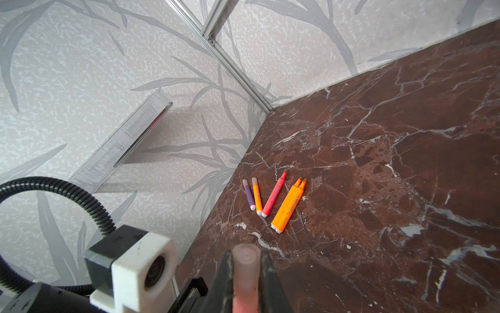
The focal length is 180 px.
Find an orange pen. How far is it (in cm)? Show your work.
Pixel: (283, 217)
Endpoints: (275, 230), (299, 186)
Size in pixels = sqrt((299 - 275)**2 + (230 - 186)**2) = 50 px
Actual size ~ 10.0 cm
Distance = focal length * actual size / size in pixels = 180 * 10.0 / 50 = 36.0 cm
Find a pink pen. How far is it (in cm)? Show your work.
Pixel: (276, 189)
Endpoints: (263, 216), (286, 170)
Size in pixels = sqrt((286 - 263)**2 + (216 - 170)**2) = 51 px
Actual size ~ 12.3 cm
Distance = focal length * actual size / size in pixels = 180 * 12.3 / 51 = 43.4 cm
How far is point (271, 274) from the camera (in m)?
0.074
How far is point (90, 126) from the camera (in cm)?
53.8
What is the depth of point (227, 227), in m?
0.516
